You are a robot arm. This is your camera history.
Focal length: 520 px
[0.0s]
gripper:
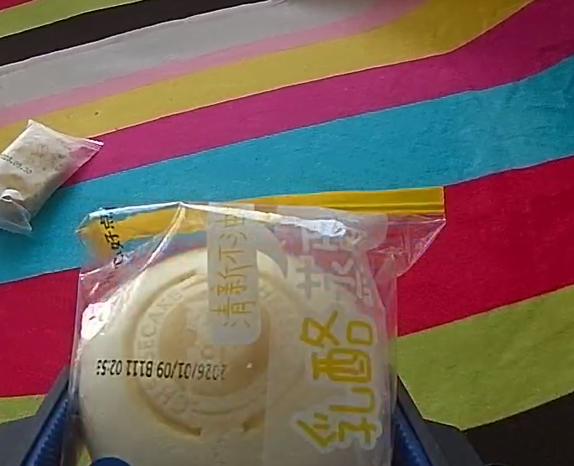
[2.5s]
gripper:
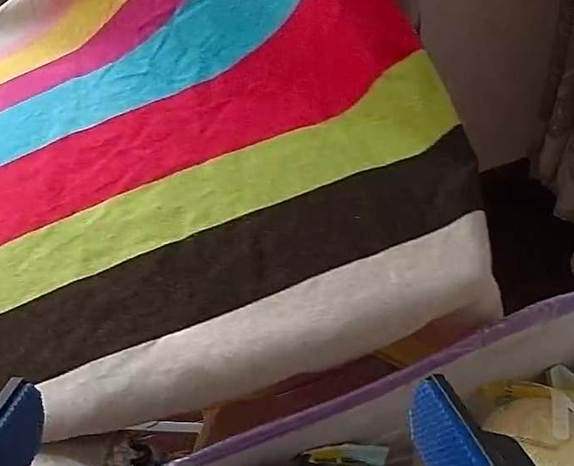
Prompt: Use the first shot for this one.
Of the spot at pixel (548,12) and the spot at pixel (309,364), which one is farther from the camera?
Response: spot at pixel (548,12)

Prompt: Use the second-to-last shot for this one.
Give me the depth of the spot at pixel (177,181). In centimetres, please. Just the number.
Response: 26.5

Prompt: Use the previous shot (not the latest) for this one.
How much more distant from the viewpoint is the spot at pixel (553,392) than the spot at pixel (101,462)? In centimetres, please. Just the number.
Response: 7.8

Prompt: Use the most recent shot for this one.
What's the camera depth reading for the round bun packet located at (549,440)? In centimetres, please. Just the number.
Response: 21.8

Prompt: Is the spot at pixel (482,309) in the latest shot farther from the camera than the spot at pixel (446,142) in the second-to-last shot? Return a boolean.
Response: False

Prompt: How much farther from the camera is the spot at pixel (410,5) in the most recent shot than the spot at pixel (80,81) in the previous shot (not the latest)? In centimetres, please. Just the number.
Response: 22.4

